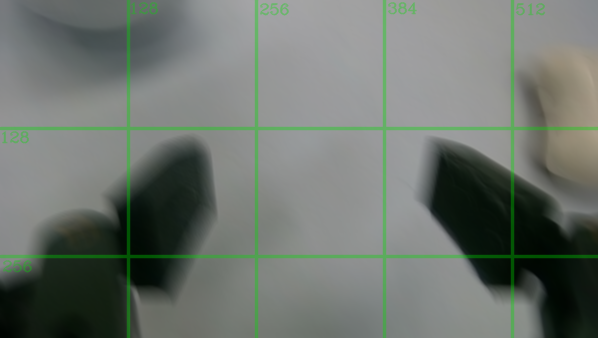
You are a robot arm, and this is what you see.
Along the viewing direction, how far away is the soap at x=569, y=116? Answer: 6.7 inches.
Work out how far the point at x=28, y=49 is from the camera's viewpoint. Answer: 6.3 inches.
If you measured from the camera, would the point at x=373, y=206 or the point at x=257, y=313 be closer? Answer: The point at x=257, y=313.
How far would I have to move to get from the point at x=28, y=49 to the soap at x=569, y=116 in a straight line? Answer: 11.6 inches.
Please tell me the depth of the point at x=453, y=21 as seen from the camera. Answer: 8.9 inches.
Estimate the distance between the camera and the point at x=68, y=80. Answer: 6.1 inches.
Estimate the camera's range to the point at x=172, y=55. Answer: 6.8 inches.
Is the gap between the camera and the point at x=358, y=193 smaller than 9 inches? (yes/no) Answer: Yes.
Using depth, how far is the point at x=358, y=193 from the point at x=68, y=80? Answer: 6.3 inches.
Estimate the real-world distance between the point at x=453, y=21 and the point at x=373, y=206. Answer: 6.5 inches.
